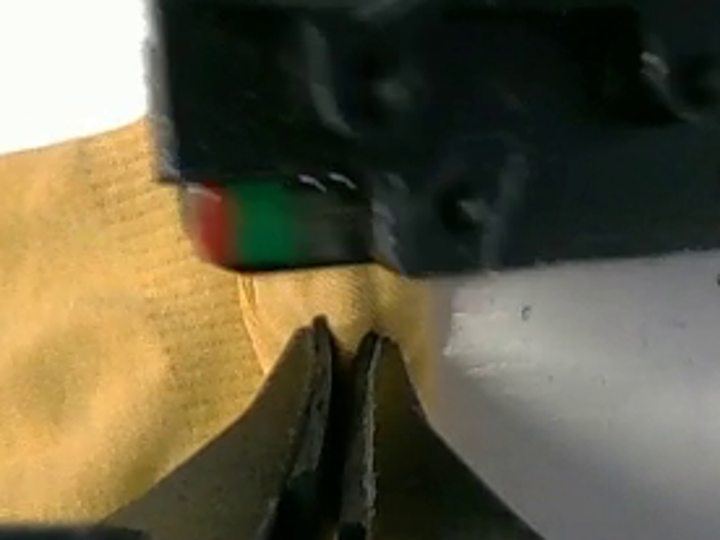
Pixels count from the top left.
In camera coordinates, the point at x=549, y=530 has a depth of 16 centimeters.
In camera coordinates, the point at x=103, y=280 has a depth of 17 centimeters.
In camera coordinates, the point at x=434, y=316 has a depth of 16 centimeters.
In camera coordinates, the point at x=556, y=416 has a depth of 16 centimeters.
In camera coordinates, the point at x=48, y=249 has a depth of 17 centimeters.
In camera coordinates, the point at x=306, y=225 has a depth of 7 centimeters.
